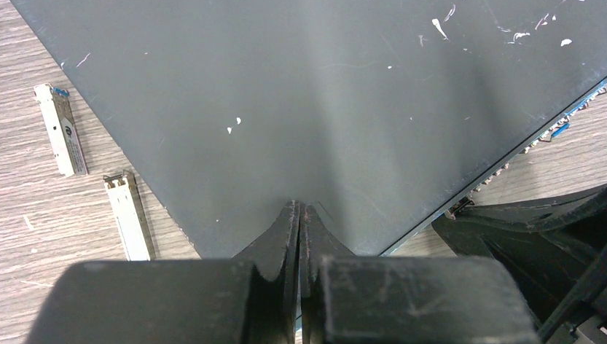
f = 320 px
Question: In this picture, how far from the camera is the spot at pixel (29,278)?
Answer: 19.1 cm

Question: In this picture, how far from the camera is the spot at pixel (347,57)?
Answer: 15.7 cm

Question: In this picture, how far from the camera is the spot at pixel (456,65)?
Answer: 15.8 cm

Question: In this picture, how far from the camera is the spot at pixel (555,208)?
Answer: 11.7 cm

